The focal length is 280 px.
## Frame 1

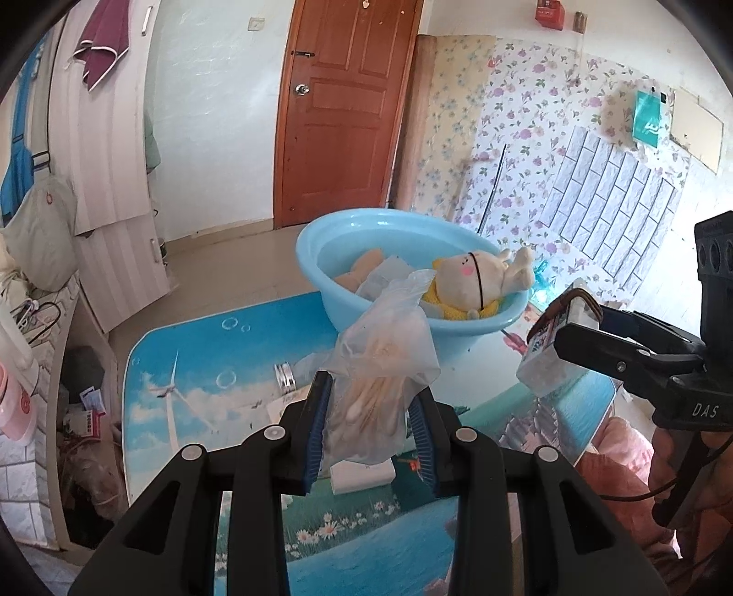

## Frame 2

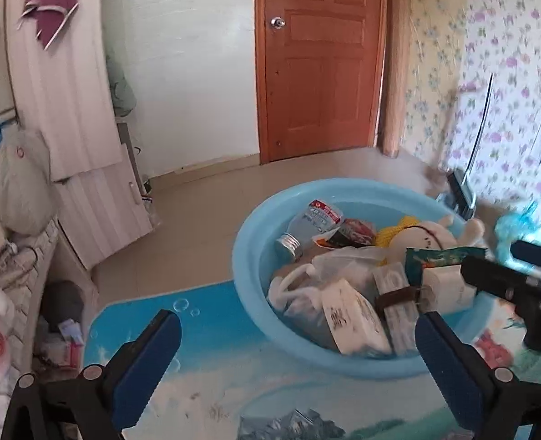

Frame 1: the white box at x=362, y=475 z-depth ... 0.171 meters
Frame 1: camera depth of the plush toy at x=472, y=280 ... 0.267 meters
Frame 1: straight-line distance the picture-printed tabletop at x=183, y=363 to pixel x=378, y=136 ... 1.900 meters
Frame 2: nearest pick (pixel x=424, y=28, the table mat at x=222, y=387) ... The table mat at x=222, y=387
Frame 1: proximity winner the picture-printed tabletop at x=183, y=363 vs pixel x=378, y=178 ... The picture-printed tabletop at x=183, y=363
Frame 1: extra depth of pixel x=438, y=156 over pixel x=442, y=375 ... 1.355 meters
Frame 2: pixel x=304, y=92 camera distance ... 1.583 meters
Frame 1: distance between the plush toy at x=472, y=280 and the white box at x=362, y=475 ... 0.203 meters
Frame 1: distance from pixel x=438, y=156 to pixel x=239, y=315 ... 1.780 meters
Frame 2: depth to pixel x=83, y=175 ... 0.781 meters
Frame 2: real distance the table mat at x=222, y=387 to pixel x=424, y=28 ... 1.937 meters
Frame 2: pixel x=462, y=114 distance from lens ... 1.226 meters
